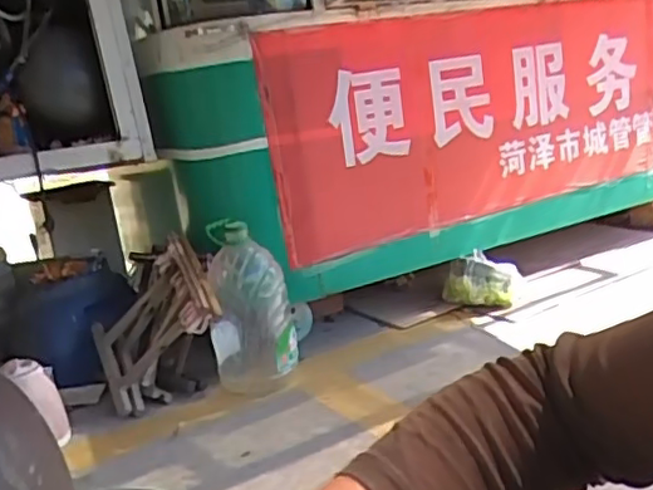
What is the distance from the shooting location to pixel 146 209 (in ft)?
8.873

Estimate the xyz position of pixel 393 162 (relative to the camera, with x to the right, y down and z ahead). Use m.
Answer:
(0.220, -0.269, 2.313)

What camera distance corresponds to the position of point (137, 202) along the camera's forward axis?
101.92 inches

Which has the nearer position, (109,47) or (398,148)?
(109,47)

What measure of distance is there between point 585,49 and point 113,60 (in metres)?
1.722

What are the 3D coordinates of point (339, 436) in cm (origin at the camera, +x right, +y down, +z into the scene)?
(2.9, 42.2, 156.1)

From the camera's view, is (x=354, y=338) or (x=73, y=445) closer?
(x=73, y=445)

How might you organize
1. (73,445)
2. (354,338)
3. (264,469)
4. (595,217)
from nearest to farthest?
(264,469) < (73,445) < (354,338) < (595,217)

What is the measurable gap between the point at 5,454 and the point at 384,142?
2.014 metres

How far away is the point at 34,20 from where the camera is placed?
161.1 centimetres

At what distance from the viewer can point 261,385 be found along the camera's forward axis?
5.938 ft

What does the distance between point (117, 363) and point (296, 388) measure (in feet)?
1.500

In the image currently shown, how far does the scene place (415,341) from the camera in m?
2.059

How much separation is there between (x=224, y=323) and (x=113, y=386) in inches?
12.27

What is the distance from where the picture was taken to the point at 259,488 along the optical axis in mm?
1415

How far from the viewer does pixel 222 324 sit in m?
1.861

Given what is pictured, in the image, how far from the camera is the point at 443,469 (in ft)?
1.152

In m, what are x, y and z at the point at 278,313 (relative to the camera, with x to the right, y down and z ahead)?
(-0.124, 0.176, 1.833)

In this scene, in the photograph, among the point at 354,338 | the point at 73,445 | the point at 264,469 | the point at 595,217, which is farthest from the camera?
the point at 595,217

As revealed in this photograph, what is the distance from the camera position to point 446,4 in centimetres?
214.8

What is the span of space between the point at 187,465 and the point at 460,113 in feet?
4.613

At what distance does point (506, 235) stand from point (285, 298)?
0.906 meters
